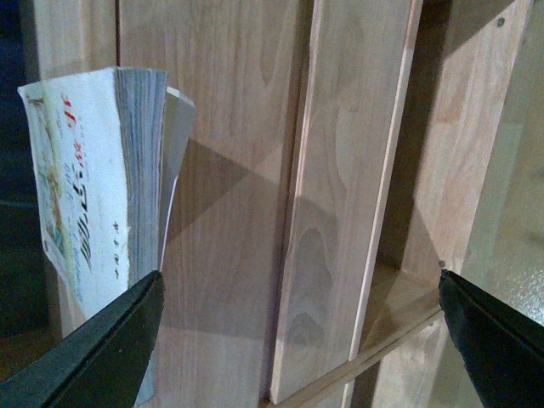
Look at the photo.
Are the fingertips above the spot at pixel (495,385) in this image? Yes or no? Yes.
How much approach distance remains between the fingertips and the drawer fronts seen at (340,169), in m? 0.252m more.
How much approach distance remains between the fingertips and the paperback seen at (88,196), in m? 0.071m more.
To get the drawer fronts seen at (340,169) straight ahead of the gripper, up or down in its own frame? Shift down.
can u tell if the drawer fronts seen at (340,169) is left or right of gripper That's right.
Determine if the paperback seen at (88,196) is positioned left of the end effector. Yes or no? yes
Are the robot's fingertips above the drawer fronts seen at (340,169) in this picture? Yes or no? No.
